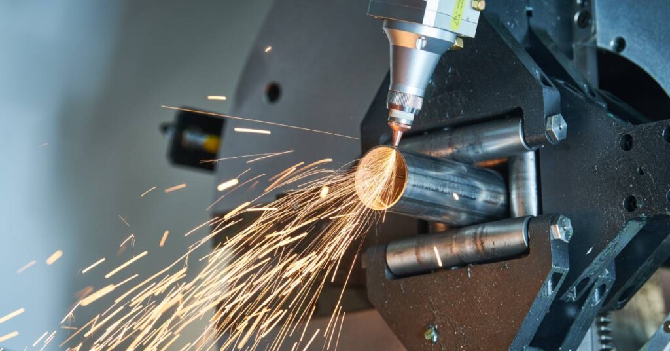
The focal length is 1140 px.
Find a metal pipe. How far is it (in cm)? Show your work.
Location: (430, 187)
Opposite edges: (356, 173), (506, 202)
Size in pixels = √((506 - 356)² + (202 - 173)²) = 153 px
Physical size ≈ 12.0 cm
Distance = focal length × physical size / size in pixels = 1140 × 12.0 / 153 = 89.4 cm
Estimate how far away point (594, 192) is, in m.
0.903
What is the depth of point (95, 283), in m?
1.288
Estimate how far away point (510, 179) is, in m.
0.949
